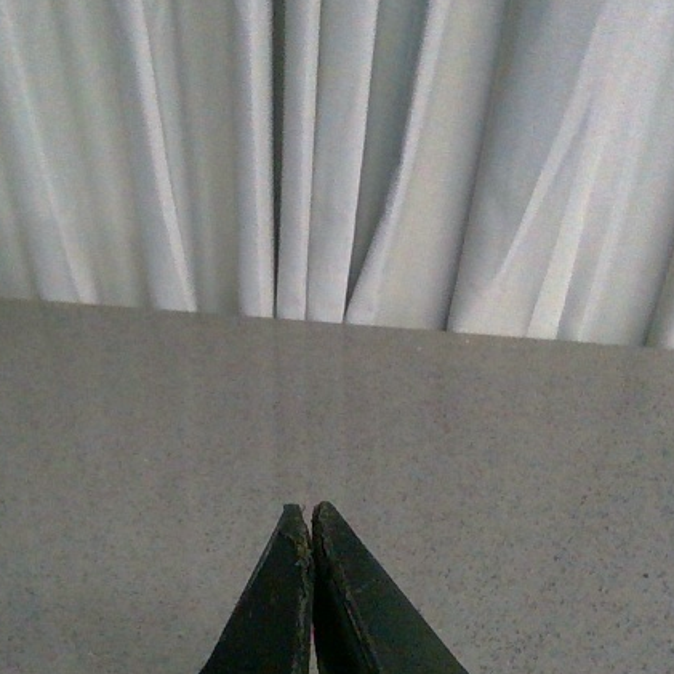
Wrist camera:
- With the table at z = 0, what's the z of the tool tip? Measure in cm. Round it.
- About 24 centimeters
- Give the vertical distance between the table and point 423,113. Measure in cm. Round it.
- About 21 centimeters
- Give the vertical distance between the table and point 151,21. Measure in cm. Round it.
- About 28 centimeters
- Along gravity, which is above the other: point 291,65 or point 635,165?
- Point 291,65
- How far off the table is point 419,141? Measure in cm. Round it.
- About 18 centimeters
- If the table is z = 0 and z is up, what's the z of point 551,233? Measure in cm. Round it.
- About 11 centimeters
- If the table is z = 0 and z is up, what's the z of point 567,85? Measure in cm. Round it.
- About 23 centimeters
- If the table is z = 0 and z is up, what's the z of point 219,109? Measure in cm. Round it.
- About 21 centimeters
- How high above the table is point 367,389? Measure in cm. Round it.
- About 0 centimeters
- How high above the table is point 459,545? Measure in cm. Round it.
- About 0 centimeters
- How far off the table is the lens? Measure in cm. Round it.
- About 31 centimeters
